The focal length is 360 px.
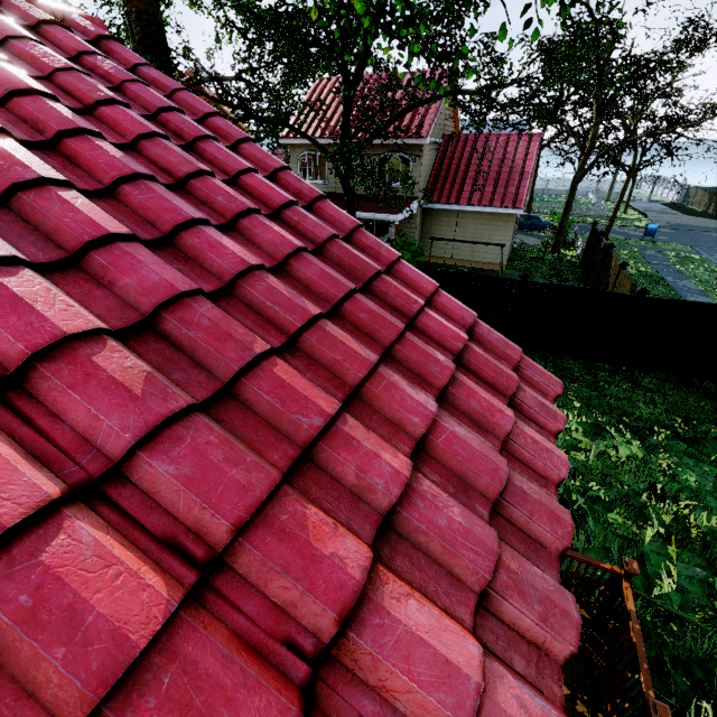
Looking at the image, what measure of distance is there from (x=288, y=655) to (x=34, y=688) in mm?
659

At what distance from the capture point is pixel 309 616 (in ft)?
4.08

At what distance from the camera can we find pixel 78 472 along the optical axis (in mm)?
1218

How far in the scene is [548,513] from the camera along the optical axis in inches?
84.2

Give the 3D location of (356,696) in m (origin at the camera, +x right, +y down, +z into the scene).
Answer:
(-0.01, 1.14, 1.21)

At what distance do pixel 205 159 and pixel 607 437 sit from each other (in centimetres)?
932

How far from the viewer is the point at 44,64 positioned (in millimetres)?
2740

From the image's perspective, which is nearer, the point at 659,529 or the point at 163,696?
the point at 163,696

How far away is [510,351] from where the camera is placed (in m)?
3.42

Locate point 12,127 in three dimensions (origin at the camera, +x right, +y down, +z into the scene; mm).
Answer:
(-2111, -1413, 2189)

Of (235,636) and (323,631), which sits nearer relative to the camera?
(235,636)

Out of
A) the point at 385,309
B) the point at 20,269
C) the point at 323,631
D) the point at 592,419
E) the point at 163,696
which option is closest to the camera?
the point at 163,696

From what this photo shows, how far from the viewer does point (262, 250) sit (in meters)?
2.62

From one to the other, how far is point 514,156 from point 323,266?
21.1 metres

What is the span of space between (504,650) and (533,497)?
85cm

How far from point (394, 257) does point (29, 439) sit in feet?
9.85

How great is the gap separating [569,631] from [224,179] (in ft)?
12.3

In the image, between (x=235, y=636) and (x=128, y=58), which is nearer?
(x=235, y=636)

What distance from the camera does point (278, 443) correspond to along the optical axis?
65.6 inches

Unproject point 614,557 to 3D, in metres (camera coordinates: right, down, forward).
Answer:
(4.09, 3.18, 5.73)

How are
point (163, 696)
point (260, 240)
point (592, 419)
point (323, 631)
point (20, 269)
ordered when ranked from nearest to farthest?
point (163, 696)
point (323, 631)
point (20, 269)
point (260, 240)
point (592, 419)

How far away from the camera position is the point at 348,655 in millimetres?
1249

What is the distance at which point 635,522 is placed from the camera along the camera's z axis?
6348mm
